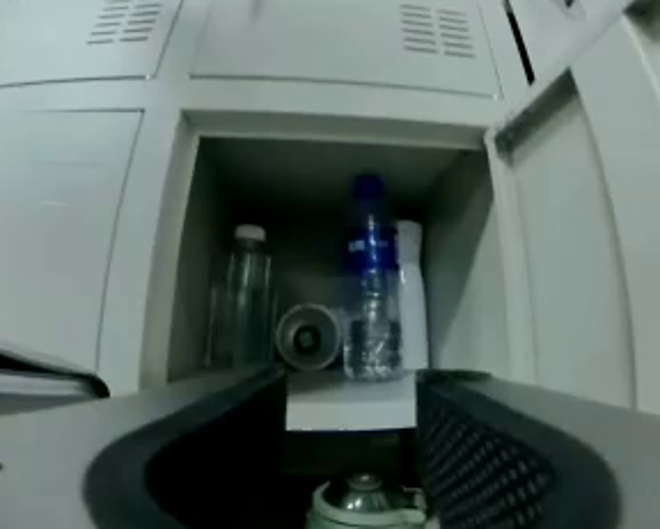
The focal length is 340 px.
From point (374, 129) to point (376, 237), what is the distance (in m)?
0.151

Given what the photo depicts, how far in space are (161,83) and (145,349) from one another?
0.645ft

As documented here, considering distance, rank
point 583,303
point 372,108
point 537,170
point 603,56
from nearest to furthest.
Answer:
point 603,56 < point 583,303 < point 537,170 < point 372,108

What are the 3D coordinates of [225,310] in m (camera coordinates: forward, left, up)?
(0.417, 0.126, -0.057)

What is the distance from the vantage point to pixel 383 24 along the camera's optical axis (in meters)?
0.253

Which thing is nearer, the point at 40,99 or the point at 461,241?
the point at 40,99

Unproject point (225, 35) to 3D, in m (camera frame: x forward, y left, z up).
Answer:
(0.243, 0.091, 0.188)

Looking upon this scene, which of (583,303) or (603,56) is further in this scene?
(583,303)

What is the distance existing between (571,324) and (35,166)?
15.32 inches

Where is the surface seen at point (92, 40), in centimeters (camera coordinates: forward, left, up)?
(23.8, 22.1, 19.3)

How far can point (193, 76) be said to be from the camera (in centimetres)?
23.6

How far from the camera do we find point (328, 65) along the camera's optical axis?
0.798 ft

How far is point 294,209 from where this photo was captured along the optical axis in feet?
1.578

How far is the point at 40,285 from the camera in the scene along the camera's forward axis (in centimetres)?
20.7

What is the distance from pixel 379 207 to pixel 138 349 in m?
0.286

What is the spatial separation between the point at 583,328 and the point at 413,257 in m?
0.300

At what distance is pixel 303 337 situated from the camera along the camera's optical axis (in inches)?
15.92

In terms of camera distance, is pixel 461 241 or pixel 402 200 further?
pixel 402 200

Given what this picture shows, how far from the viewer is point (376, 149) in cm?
34.3

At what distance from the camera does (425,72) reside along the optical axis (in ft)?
0.810

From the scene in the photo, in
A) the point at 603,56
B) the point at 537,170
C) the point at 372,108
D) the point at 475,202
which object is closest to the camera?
the point at 603,56

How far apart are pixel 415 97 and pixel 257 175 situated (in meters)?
0.218

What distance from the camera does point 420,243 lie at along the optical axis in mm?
473
